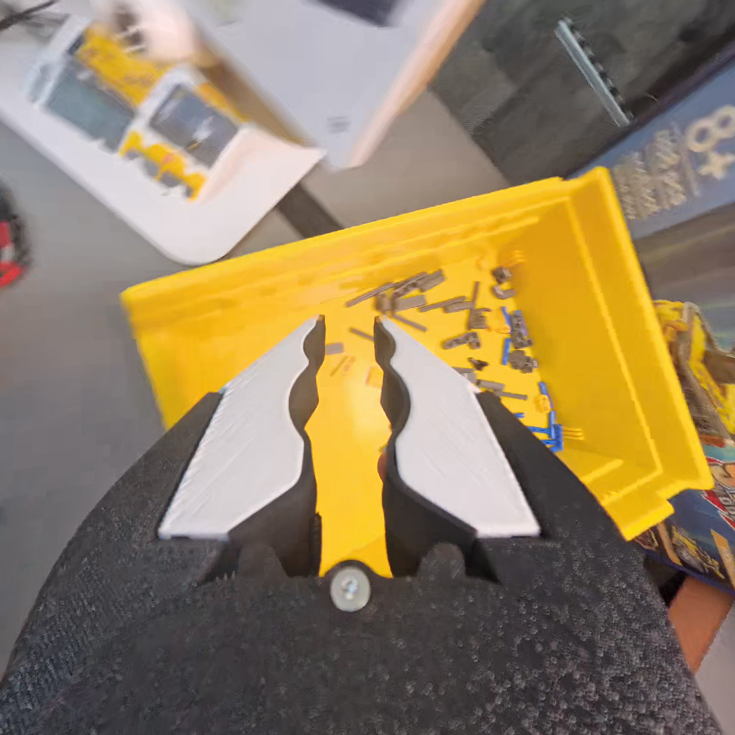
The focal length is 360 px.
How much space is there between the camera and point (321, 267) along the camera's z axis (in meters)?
0.201

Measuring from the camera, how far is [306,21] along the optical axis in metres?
0.089

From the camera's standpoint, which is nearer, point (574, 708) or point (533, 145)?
point (574, 708)

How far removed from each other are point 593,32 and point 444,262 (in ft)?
5.384

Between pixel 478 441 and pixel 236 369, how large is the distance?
21.2cm

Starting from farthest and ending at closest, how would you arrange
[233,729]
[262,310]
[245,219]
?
1. [245,219]
2. [262,310]
3. [233,729]

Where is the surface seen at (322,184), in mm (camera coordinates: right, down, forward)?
(-37, -148, 283)

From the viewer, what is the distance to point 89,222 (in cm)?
23.8

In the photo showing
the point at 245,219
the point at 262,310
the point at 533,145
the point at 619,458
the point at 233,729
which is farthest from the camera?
the point at 533,145

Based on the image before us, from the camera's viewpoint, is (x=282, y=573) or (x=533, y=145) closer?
(x=282, y=573)

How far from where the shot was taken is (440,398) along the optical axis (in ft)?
0.308

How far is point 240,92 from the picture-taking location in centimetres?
11.9

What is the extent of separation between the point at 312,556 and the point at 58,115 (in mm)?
345

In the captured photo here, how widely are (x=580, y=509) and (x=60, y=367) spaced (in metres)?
0.293

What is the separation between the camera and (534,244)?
284 millimetres

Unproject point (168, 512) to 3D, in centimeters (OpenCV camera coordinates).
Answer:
(-3.6, 2.6, 6.5)

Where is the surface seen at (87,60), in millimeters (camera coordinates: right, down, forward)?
(-189, -207, 227)

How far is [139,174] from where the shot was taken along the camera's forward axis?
24.2 centimetres

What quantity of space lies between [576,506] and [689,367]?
0.224 meters

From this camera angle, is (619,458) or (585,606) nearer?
(585,606)

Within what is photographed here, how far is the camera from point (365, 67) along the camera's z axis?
91 millimetres

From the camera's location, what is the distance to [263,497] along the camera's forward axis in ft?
0.224

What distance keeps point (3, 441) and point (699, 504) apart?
0.459 metres
